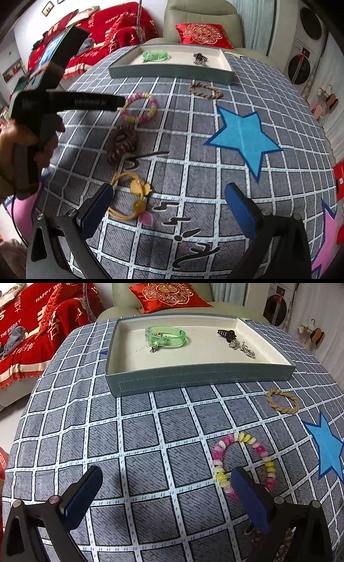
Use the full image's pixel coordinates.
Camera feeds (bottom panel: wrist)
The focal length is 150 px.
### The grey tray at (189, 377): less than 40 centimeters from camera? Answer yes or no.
Yes

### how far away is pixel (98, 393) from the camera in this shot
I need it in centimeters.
18.1 centimeters.

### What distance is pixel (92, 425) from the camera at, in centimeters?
Pixel (92, 425) sits about 15.5 centimeters away.

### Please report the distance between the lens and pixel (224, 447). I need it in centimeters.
Looks like 13.7 centimeters.

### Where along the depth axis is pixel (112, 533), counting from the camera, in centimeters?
9.6 centimeters or so.

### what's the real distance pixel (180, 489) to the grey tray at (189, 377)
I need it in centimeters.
It comes to 12.2 centimeters.

